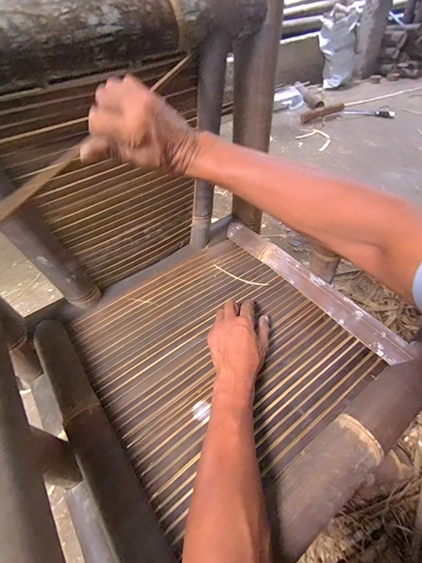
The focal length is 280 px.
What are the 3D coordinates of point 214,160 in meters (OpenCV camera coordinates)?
(0.004, -0.143, 0.330)

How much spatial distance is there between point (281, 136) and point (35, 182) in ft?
5.317

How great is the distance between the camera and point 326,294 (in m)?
0.520

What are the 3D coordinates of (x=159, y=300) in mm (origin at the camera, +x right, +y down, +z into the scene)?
(-101, 37, 548)

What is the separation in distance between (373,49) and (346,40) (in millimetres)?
264

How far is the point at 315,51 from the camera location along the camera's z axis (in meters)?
1.914

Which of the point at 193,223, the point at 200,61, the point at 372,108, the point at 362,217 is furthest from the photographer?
the point at 372,108

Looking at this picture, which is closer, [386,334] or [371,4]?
[386,334]

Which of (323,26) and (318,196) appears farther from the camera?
(323,26)

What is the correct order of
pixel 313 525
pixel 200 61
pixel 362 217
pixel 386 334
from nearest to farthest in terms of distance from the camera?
pixel 362 217 → pixel 313 525 → pixel 200 61 → pixel 386 334

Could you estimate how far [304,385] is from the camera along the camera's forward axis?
436 mm

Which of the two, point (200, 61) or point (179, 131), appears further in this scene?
point (200, 61)

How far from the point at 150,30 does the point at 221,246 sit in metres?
0.393

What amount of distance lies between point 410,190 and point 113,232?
1372 millimetres

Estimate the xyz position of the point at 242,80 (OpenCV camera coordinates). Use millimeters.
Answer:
(53, -336, 468)

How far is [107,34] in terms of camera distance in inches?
12.17

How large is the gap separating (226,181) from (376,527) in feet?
2.252

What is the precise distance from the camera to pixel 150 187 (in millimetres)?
481

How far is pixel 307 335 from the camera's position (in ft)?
1.623

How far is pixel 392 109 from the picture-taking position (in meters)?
1.729

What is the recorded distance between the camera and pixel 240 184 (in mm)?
323

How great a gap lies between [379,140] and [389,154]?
0.455 ft

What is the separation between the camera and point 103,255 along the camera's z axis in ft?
1.655
